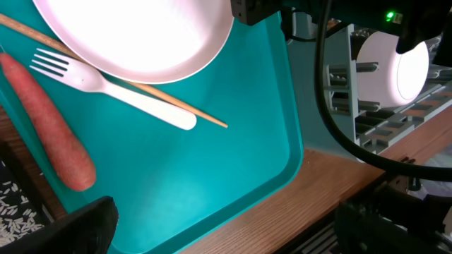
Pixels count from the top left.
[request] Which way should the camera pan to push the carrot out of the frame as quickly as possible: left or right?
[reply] right
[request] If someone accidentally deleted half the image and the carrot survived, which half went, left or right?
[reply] right
